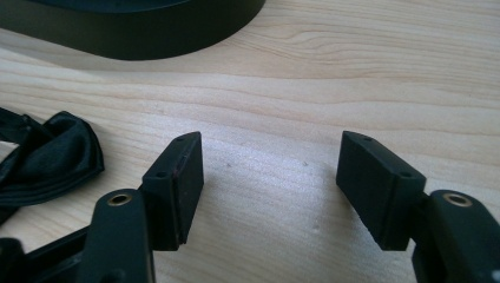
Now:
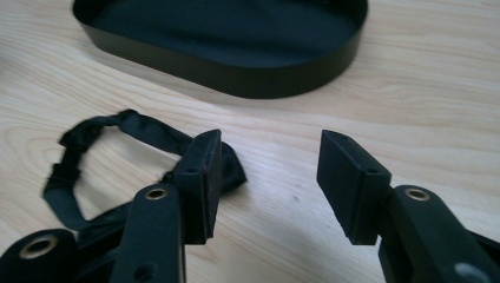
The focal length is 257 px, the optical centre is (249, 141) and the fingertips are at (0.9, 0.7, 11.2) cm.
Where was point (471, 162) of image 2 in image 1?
[388, 116]
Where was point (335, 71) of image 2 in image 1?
[241, 21]
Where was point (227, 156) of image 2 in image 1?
[78, 135]
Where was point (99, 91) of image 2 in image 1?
out of view
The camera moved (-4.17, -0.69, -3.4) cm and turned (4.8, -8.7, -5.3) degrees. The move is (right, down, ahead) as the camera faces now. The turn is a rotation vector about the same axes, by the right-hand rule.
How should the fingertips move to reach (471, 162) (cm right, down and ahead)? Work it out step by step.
In image 1: (388, 116)
Lens distortion: small
Without the rotation = (388, 116) rotated by (-4.8, 8.7, 5.3) degrees = (444, 152)
Parallax in x = 444 - 471 = -27 px
Pixels from centre = 444 - 249 = 195 px
Depth = (focal length × move right - pixels from centre × move ahead) / parallax = (257 × (-4.17) - 195 × (-3.4)) / (-27) = (-1071.69 - (-663)) / (-27) = -408.69 / (-27) = 15.1 cm
Right of the camera ≈ 13.2 cm
Down from the camera ≈ 1.2 cm
From the fingertips = (right, down, depth) - fingertips = (13.2, 1.2, 15.1) - (0.9, 0.7, 11.2) = (12.3, 0.5, 3.9) cm
Between the fingers? no
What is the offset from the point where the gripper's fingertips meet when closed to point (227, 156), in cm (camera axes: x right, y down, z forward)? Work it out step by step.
In image 1: (78, 135)
Lens distortion: small
Without the rotation = (78, 135) rotated by (-4.8, 8.7, 5.3) degrees = (130, 143)
Parallax in x = 130 - 227 = -97 px
Pixels from centre = 130 - 249 = -119 px
Depth = (focal length × move right - pixels from centre × move ahead) / parallax = (257 × (-4.17) - (-119) × (-3.4)) / (-97) = (-1071.69 - 404.6) / (-97) = -1476.29 / (-97) = 15.2 cm
Right of the camera = (x - centre x) × depth / focal length = (227 - 249) × 15.2 / 257 = -1.3 cm
Down from the camera = (y - centre y) × depth / focal length = (156 - 141) × 15.2 / 257 = 0.9 cm
From the fingertips = (right, down, depth) - fingertips = (-1.3, 0.9, 15.2) - (0.9, 0.7, 11.2) = (-2.2, 0.2, 4.0) cm
Between the fingers? no
